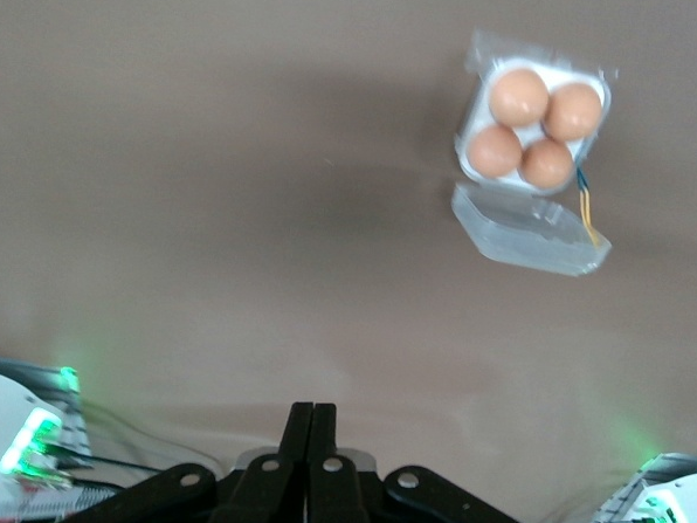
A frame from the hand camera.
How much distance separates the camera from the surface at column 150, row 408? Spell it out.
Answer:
Sixty-one centimetres
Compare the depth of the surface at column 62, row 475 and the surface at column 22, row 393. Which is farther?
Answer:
The surface at column 62, row 475
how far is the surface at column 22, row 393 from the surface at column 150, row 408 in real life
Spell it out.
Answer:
Fifteen centimetres
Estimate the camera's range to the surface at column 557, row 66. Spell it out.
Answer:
Thirty-six centimetres
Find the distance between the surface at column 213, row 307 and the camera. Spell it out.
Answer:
Fifty-one centimetres
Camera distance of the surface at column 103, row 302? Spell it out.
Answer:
Fifty centimetres
